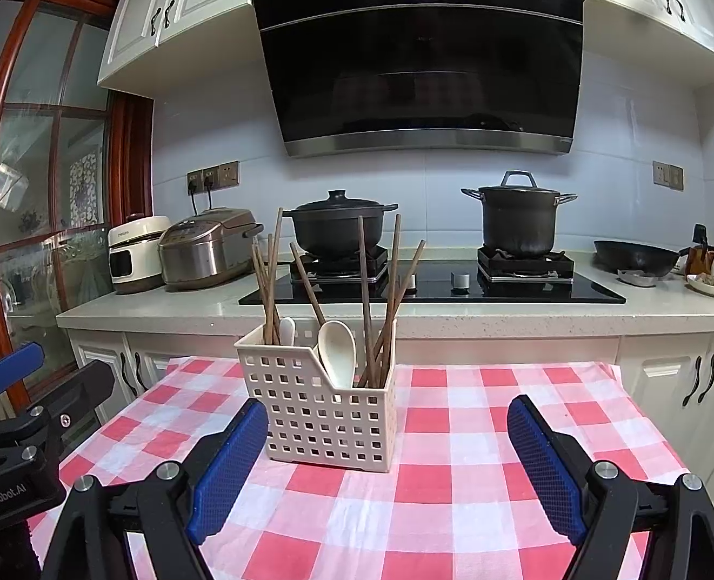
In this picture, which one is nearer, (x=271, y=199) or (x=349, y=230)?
(x=349, y=230)

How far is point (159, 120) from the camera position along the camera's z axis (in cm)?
118.7

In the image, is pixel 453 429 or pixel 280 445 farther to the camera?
pixel 453 429

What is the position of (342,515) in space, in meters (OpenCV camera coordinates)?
(-0.018, 0.208, 0.259)

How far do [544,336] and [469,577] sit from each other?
1.357ft

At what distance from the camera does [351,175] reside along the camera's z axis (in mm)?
1089

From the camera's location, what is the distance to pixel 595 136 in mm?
866

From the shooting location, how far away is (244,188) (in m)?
1.177

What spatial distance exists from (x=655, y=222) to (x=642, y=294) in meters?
0.638

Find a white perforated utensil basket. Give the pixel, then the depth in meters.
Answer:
[322,411], 0.310 meters

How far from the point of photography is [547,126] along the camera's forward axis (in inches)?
31.42

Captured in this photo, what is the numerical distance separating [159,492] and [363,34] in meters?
0.999

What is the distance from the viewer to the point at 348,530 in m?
0.242

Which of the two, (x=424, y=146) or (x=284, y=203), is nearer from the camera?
(x=424, y=146)

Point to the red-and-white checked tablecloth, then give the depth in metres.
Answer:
[441,530], 0.230 metres

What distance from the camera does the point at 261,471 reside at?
324 mm

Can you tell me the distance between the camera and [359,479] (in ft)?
1.016

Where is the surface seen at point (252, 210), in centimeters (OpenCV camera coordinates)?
(-39.6, -30.0, 119.1)

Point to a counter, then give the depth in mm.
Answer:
[441, 313], 531 mm

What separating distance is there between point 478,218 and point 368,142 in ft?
1.415
